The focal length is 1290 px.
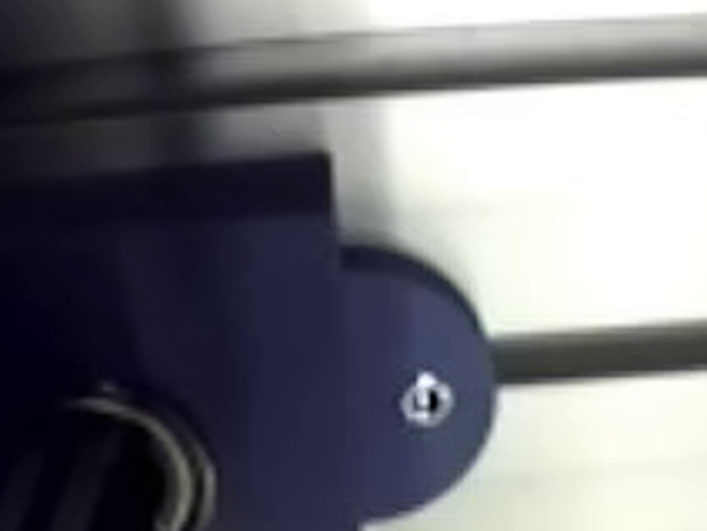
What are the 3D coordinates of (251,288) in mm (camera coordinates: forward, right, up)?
(169, -13, -3)

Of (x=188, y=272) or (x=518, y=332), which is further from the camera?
(x=518, y=332)

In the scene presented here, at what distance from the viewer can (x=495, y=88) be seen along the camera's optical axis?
0.609 ft

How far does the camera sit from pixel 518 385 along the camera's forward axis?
8.13 inches

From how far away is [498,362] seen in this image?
0.209 metres

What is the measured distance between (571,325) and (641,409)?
0.021 metres

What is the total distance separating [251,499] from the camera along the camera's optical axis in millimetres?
182

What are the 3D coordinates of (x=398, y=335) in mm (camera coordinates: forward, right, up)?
(191, 7, -10)

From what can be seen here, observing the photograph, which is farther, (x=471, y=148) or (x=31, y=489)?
(x=471, y=148)

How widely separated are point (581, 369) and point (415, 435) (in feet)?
0.105

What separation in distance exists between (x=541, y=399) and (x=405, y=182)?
0.044 metres

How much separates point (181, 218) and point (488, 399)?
0.057 m

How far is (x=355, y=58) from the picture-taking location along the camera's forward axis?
188 millimetres

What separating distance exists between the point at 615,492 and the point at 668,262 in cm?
4.3

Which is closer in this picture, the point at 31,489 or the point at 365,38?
the point at 31,489

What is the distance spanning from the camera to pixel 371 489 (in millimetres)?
199

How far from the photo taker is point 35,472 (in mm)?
160

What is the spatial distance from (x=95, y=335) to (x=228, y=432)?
0.023 meters

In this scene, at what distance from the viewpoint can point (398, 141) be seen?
188mm

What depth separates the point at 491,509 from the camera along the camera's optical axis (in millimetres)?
215

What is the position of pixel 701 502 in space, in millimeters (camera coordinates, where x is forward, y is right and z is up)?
(216, 61, -41)
